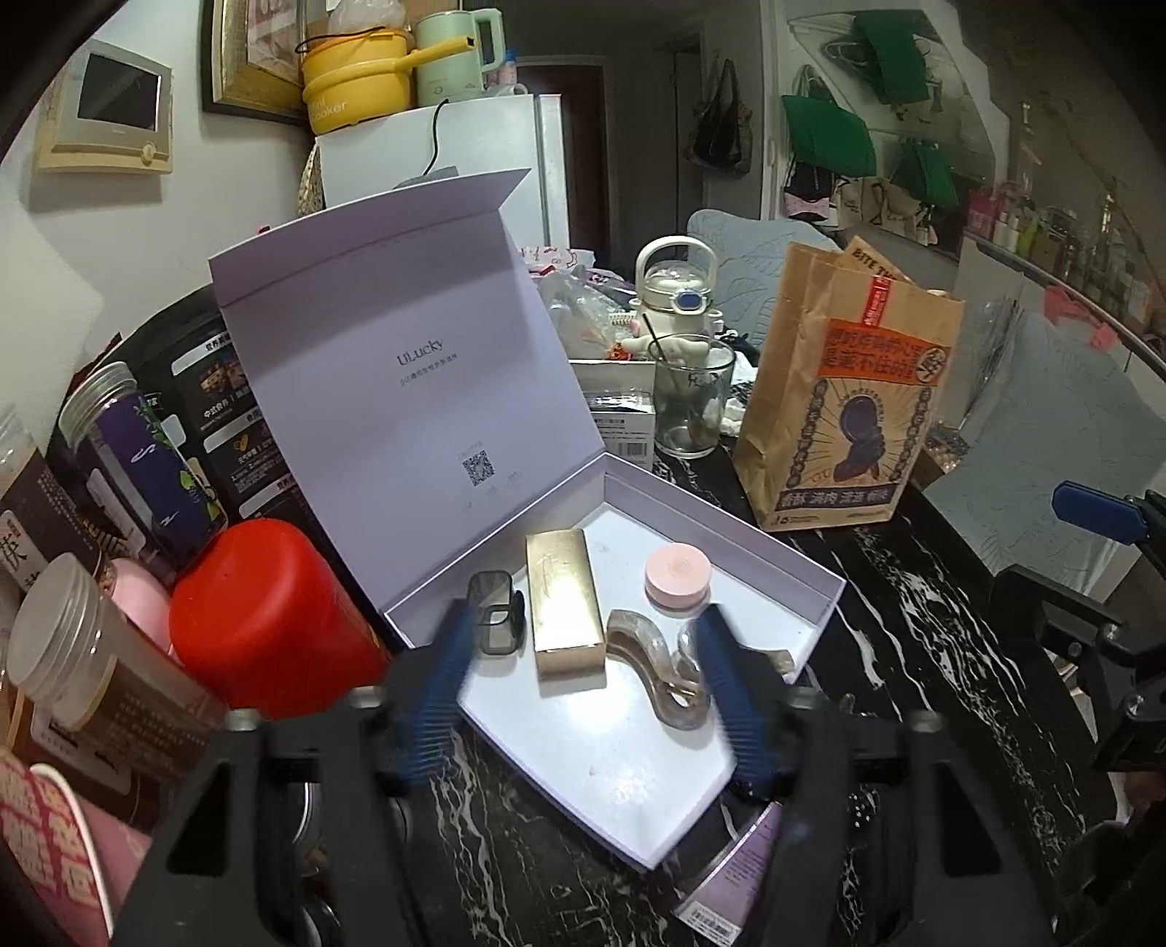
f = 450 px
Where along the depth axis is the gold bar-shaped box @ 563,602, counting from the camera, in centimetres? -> About 28.7 cm from the camera.
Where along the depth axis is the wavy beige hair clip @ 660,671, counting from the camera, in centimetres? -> About 25.4 cm from the camera.
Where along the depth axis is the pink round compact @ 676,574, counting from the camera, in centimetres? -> About 32.0 cm from the camera.
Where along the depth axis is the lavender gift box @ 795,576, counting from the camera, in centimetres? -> About 29.5 cm from the camera.
